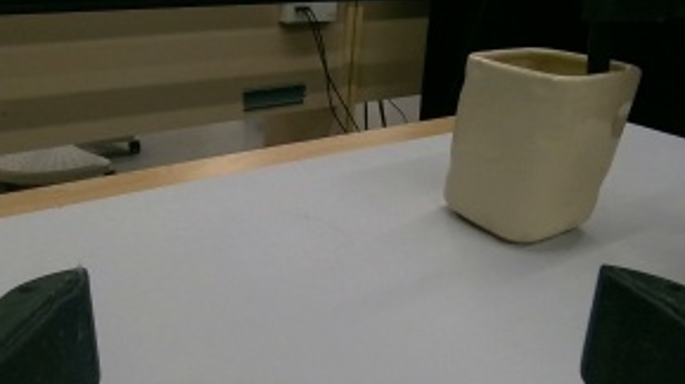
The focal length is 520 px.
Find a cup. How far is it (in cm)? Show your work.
Position in the image: (541, 117)
Endpoints: (456, 129), (610, 160)
Size in the image = √((610 - 456)² + (160 - 129)²) = 157 px
True size ≈ 9.5 cm
Distance from the camera = focal length · true size / size in the image = 520 · 9.5 / 157 = 31.5 cm
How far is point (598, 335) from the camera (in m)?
0.09
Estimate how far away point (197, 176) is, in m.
0.48
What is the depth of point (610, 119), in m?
0.30
